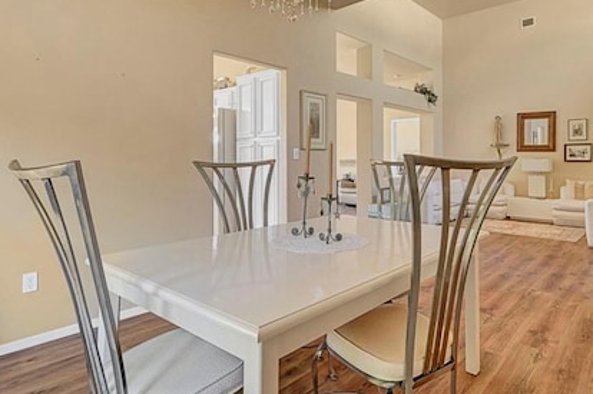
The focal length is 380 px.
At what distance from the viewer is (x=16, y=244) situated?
2.51m

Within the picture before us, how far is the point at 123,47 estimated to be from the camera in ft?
9.15

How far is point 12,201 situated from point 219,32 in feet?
6.52

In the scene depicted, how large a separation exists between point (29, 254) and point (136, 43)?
5.16 feet

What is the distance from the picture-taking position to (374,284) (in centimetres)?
121

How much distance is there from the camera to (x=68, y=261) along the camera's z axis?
1.16 metres

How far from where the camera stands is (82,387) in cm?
212

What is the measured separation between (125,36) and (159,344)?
89.8 inches

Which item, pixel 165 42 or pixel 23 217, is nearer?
pixel 23 217

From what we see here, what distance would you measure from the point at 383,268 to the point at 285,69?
3.18 meters

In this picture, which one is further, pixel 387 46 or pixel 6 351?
pixel 387 46

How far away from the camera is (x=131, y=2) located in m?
2.78

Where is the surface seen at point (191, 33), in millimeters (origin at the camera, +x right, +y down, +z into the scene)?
(-860, -1369, 3135)

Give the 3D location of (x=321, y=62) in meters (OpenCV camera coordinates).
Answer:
(0.32, -1.64, 4.44)

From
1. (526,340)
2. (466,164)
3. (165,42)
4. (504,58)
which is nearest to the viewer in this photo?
(466,164)

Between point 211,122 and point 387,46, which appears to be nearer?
point 211,122

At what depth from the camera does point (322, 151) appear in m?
4.77

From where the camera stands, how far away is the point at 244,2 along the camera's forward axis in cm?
348

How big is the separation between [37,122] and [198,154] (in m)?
1.13

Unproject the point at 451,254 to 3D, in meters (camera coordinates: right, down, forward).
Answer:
(0.52, 0.18, 1.23)

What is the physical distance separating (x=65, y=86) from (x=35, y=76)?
16 centimetres

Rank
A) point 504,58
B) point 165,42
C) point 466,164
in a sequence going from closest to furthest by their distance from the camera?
point 466,164 → point 165,42 → point 504,58

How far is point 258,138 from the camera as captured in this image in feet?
15.0
